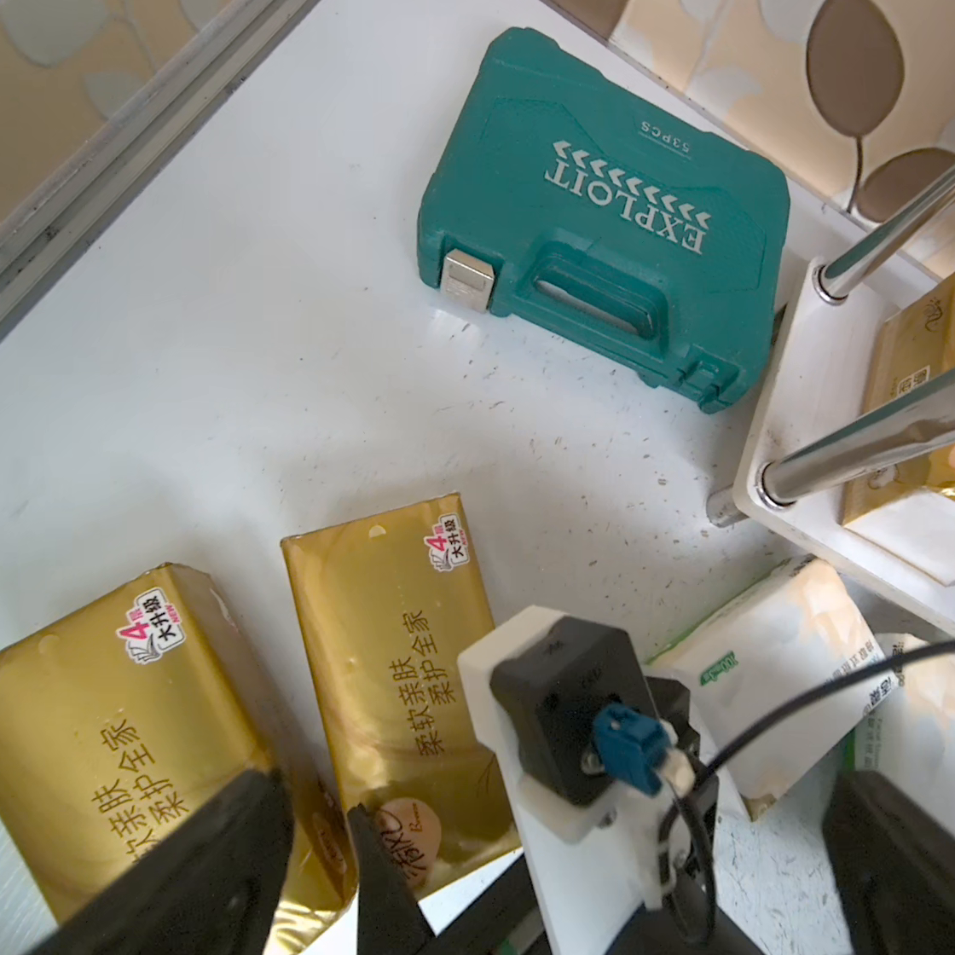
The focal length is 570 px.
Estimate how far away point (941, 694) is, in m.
0.36
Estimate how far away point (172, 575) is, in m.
0.24
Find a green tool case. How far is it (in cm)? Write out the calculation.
Location: (600, 219)
Opposite edges: (448, 144), (774, 290)
Size in pixels = √((774 - 448)² + (290 - 144)²) = 357 px
Physical size ≈ 23.6 cm
Distance from the camera = focal length · physical size / size in pixels = 570 · 23.6 / 357 = 37.7 cm
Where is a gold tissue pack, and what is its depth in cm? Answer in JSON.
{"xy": [384, 575], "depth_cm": 26.1}
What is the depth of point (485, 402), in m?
0.38
